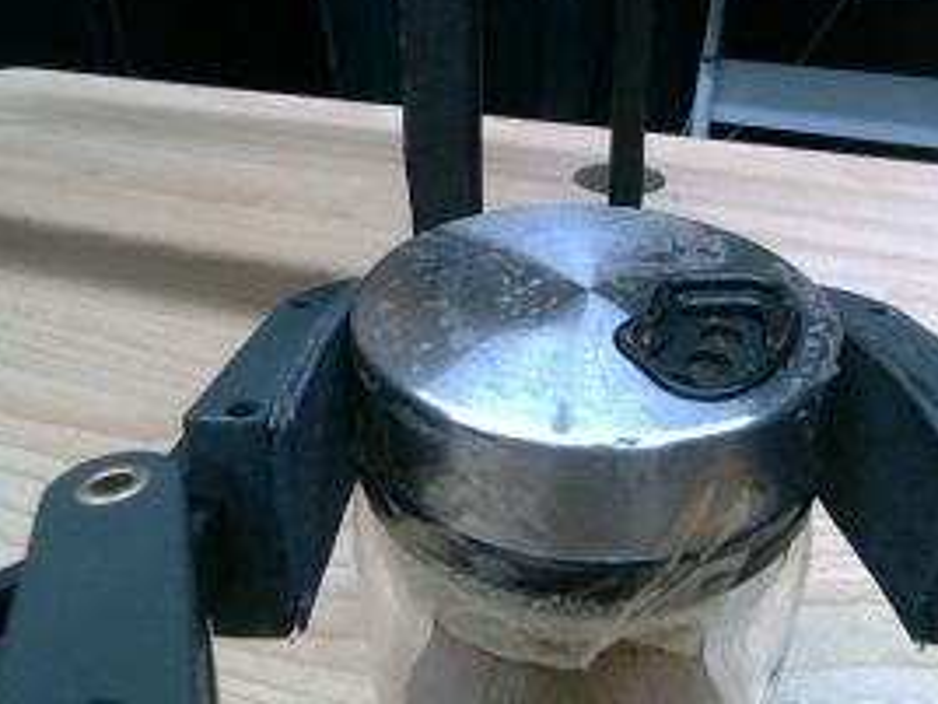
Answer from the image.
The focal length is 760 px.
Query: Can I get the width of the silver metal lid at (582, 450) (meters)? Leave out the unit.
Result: 0.041
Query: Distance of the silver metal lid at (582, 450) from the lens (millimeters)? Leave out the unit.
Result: 57
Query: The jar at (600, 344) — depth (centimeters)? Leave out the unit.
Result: 6.8
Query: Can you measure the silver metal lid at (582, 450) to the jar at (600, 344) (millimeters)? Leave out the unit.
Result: 13
